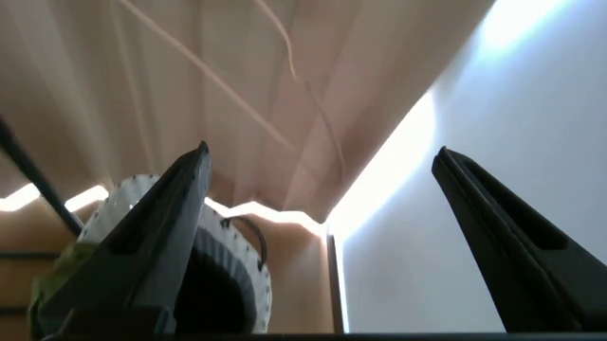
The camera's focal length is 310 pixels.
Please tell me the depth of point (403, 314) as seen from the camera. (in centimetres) 75.5
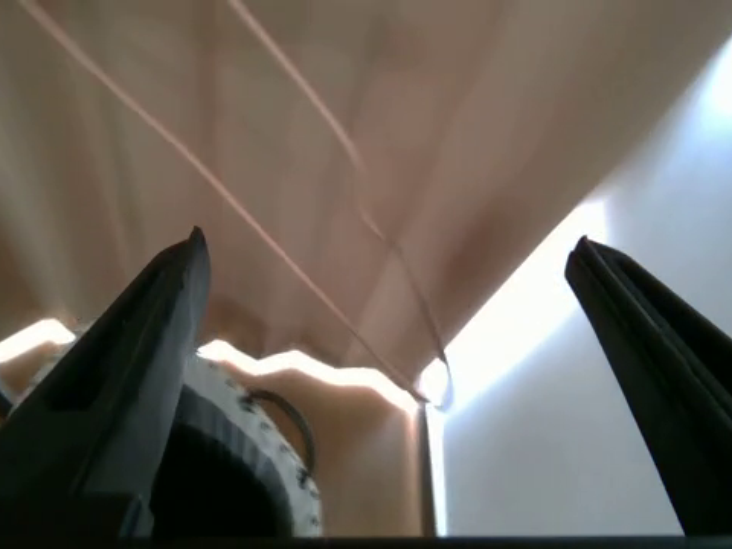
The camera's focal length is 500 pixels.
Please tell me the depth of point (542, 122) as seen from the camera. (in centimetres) 59.9
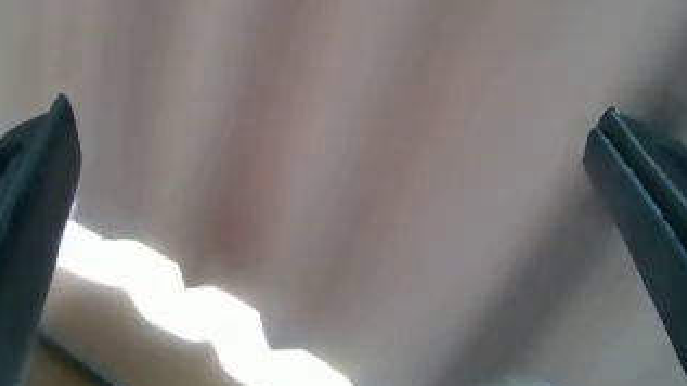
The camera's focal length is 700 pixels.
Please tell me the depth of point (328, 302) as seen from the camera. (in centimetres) 104.7
